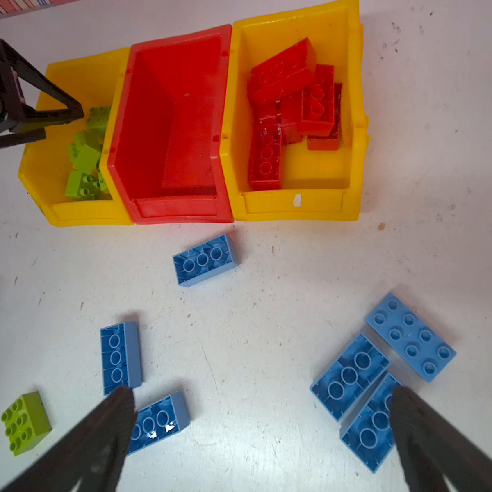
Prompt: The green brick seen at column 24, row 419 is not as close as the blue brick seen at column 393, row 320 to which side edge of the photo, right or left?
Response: right

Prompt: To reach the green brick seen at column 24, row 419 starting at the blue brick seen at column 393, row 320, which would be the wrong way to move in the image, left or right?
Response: right

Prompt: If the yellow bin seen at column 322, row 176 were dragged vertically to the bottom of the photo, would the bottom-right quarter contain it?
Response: yes

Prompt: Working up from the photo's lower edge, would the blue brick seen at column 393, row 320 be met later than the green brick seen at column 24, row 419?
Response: yes

